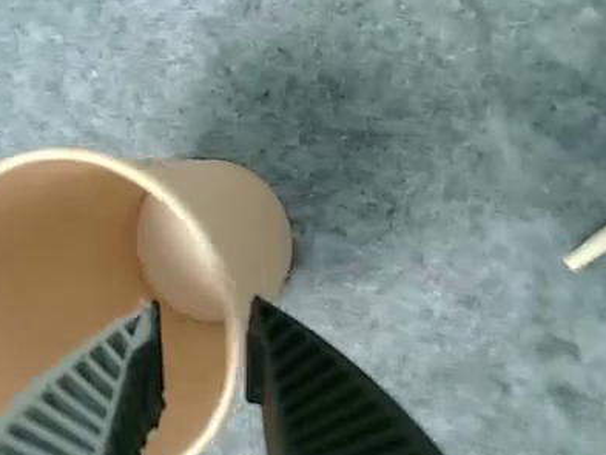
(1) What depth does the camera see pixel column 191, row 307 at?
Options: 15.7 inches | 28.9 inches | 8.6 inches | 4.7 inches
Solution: 8.6 inches
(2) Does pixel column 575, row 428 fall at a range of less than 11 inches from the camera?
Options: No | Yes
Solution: Yes
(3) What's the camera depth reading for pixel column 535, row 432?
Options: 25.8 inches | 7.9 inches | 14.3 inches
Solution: 7.9 inches
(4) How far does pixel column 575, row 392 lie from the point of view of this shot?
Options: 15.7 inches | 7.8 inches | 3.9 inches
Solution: 7.8 inches
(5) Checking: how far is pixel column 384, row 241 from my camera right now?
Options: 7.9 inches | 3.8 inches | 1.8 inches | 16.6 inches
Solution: 7.9 inches
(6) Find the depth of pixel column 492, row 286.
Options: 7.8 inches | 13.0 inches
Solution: 7.8 inches
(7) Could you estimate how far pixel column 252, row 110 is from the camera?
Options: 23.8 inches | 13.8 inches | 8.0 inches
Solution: 8.0 inches
